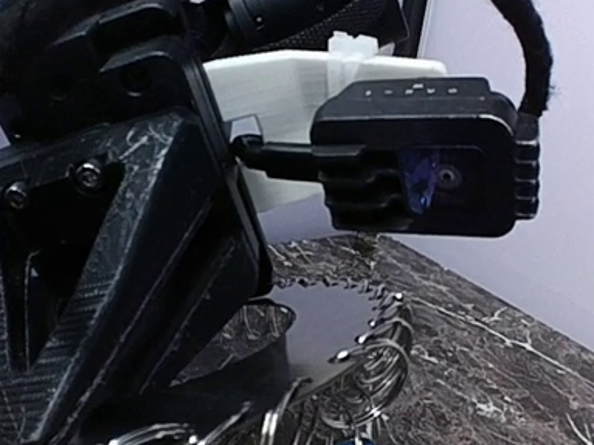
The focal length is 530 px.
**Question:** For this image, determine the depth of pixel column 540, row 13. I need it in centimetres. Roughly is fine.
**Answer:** 66 centimetres.

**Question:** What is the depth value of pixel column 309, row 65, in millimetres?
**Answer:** 139 millimetres.

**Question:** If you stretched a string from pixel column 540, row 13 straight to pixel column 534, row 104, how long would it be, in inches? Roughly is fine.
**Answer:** 27 inches.

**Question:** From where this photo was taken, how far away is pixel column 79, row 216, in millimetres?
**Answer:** 119 millimetres.

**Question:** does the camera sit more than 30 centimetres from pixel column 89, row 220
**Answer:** No.

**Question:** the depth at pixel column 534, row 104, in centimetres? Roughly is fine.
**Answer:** 12 centimetres.

